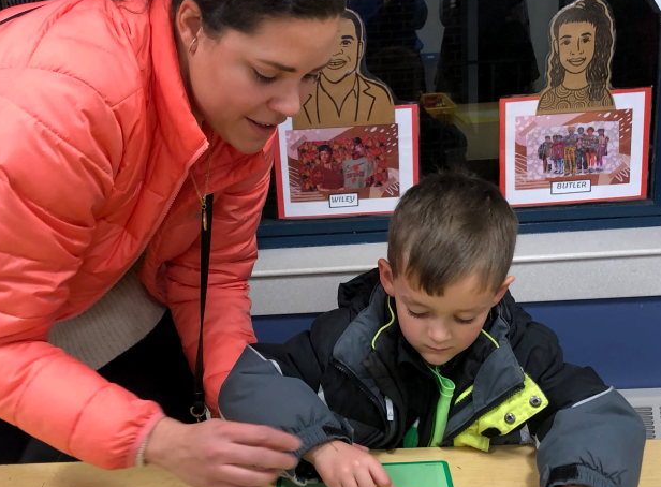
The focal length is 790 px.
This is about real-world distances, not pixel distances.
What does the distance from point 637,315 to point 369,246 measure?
0.66 metres

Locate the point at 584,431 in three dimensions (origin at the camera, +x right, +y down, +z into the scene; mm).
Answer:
(335, 249, 1052)

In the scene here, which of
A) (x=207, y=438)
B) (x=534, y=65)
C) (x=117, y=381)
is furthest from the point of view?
(x=534, y=65)

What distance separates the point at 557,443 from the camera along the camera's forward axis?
105 cm

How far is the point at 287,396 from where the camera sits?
1.12m

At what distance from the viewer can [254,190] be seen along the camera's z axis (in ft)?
4.55

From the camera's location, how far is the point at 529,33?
6.15 ft

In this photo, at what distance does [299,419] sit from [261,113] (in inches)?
16.6

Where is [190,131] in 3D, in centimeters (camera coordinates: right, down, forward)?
(-18, -15, 103)

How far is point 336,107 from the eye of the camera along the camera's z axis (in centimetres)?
190

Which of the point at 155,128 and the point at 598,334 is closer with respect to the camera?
the point at 155,128

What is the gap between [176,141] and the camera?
1055mm

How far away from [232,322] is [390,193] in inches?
29.4

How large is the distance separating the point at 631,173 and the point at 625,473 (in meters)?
1.14

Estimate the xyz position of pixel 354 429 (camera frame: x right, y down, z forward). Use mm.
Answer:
(37, 287, 1210)

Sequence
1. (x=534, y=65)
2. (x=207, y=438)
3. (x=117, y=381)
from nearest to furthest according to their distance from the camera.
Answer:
(x=207, y=438), (x=117, y=381), (x=534, y=65)

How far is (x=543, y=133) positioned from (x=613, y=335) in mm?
516

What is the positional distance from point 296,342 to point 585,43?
107 cm

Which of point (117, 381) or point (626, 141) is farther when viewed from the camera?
point (626, 141)

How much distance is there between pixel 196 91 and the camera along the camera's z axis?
105 centimetres

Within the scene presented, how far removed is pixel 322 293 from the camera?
188 cm

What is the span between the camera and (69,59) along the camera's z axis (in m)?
0.96

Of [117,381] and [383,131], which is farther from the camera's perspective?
[383,131]
